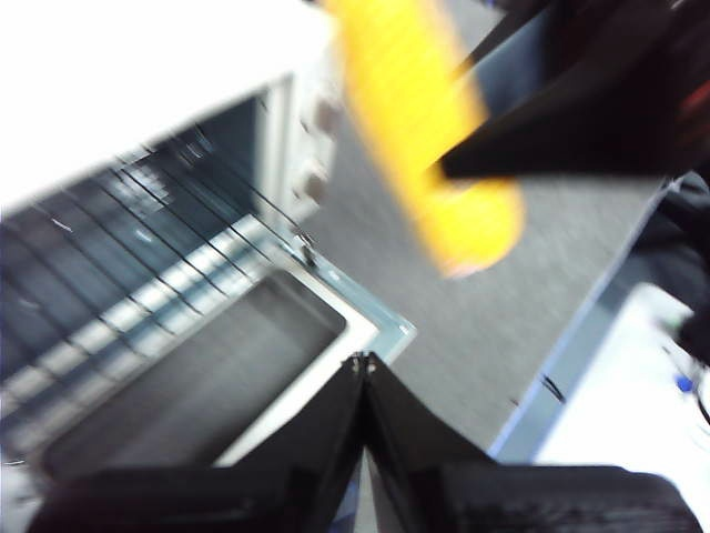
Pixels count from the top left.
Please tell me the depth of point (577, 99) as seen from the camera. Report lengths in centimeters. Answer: 12.5 cm.
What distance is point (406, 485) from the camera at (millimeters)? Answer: I'd say 72 mm.
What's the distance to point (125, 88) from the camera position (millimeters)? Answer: Approximately 302 mm.
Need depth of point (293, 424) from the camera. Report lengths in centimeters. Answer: Around 9.2 cm.
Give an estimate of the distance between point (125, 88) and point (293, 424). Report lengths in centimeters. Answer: About 28.2 cm apart.
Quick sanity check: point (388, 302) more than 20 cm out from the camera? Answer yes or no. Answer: yes
